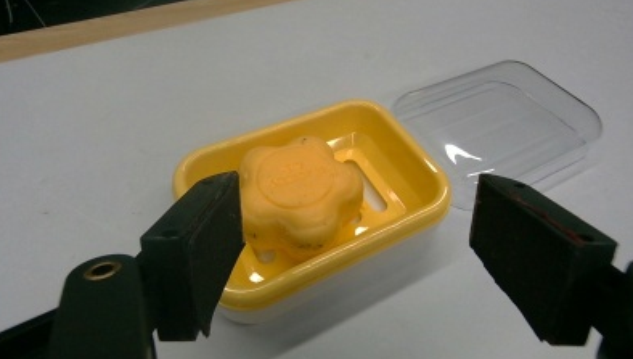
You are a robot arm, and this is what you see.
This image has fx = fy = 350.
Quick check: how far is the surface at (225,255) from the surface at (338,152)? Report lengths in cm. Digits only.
14.9
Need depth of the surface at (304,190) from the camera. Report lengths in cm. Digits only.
16.1
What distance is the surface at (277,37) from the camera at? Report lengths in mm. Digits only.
324
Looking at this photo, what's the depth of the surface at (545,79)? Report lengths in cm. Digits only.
29.3
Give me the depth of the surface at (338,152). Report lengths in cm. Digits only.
22.4
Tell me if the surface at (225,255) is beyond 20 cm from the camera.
No
